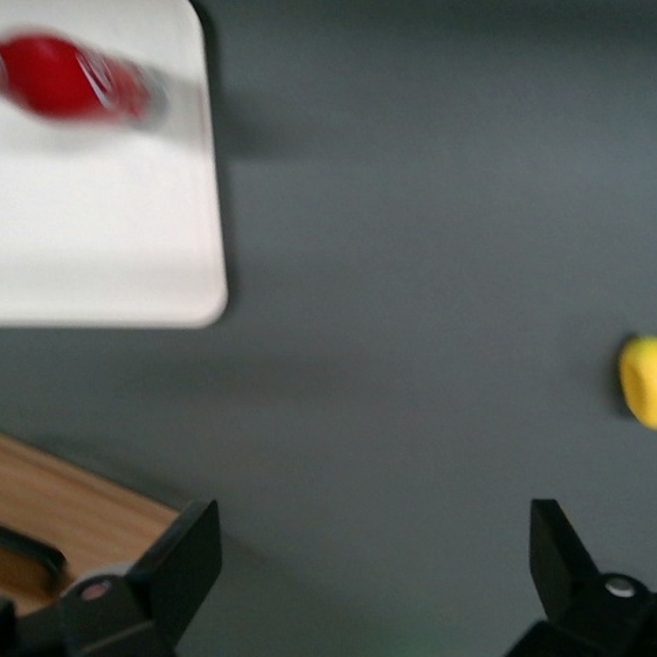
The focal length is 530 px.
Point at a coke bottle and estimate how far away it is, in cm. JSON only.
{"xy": [59, 78], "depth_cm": 29.5}
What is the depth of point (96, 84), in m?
0.316
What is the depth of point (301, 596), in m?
0.570
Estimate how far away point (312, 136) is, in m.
0.424
